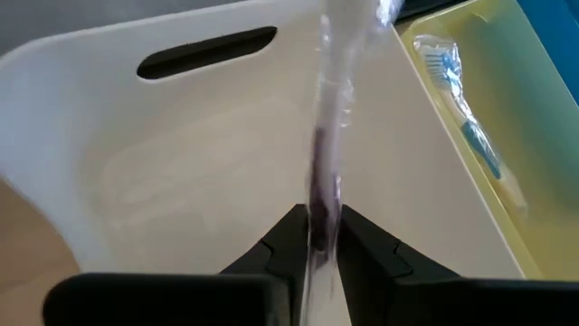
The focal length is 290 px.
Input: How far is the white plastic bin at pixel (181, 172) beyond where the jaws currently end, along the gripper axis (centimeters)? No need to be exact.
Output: 4 cm.
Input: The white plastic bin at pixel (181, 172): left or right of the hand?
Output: Left.
